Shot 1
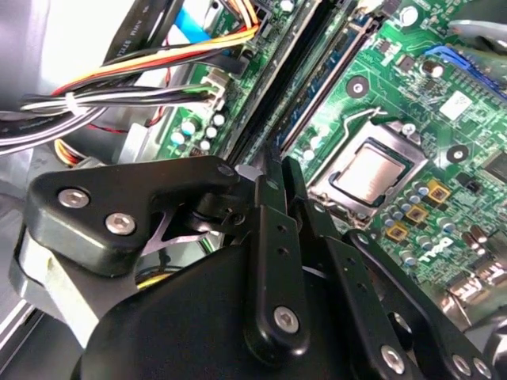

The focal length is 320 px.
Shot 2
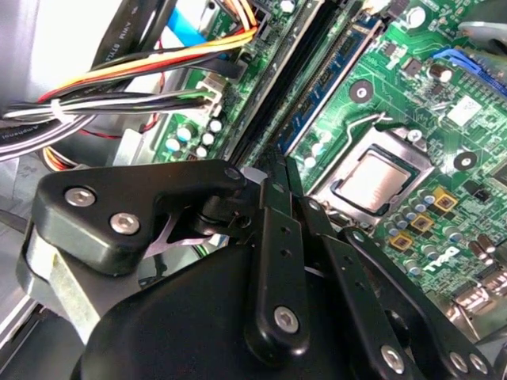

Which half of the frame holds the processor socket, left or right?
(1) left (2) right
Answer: 2
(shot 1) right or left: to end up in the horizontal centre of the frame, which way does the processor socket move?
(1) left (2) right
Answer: 1
